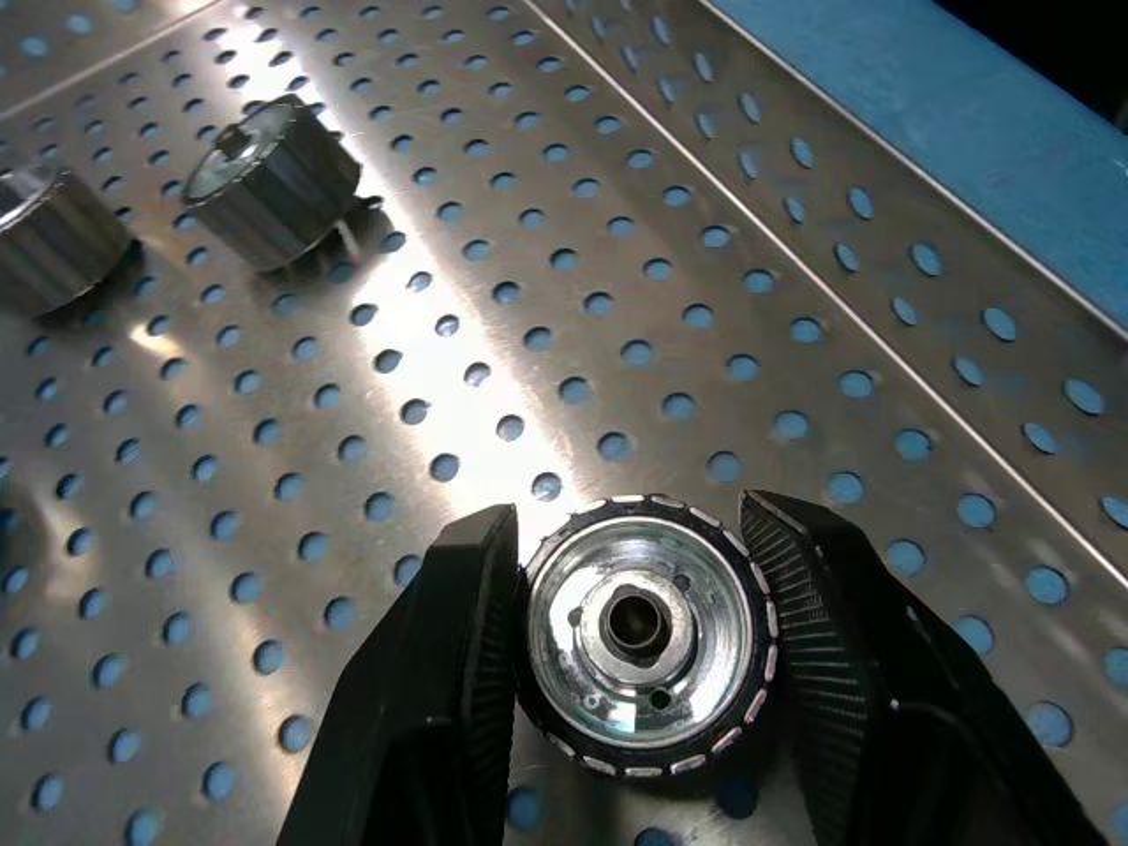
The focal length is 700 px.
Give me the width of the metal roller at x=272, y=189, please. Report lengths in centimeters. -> 3.6 centimeters
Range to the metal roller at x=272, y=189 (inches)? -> 6.3 inches
